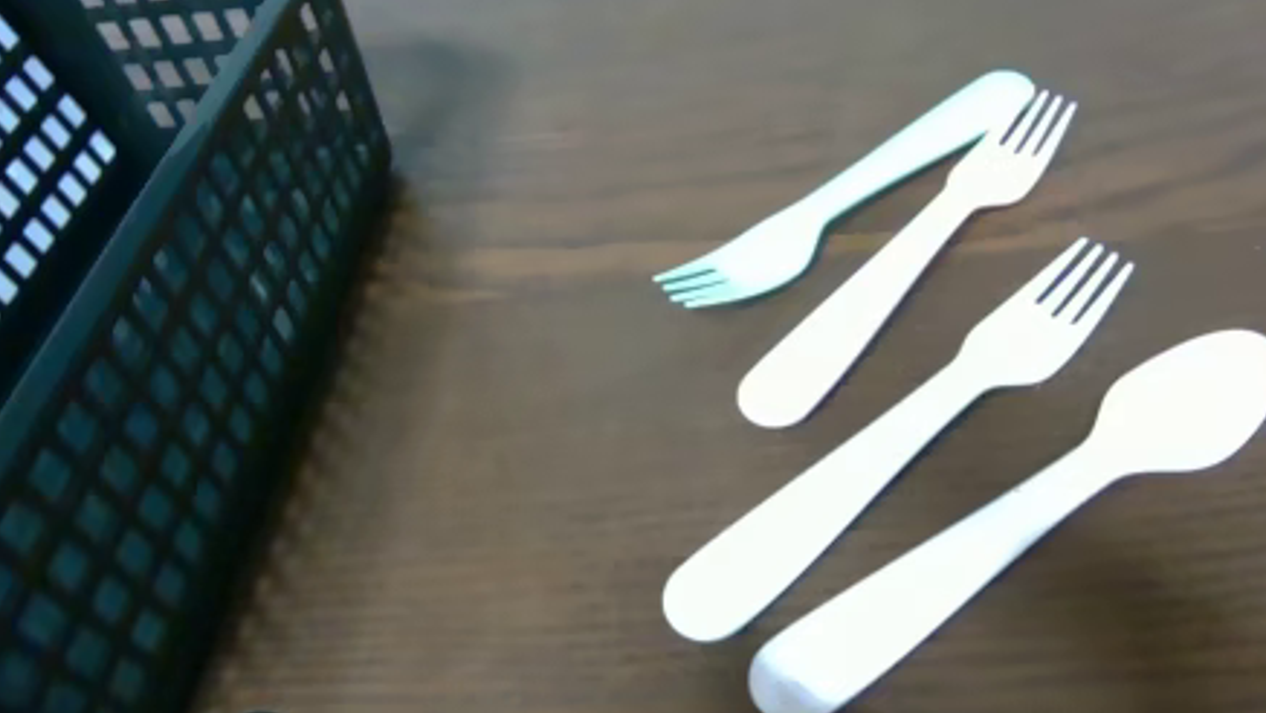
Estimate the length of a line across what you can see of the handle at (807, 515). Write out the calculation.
Actual size ~ 10.4 cm
Edge pixels: (676, 625), (970, 380)
Size in the image = sqrt((970 - 676)**2 + (625 - 380)**2) = 383 px
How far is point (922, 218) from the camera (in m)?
0.300
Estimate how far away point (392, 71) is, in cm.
39.5
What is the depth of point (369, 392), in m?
0.285
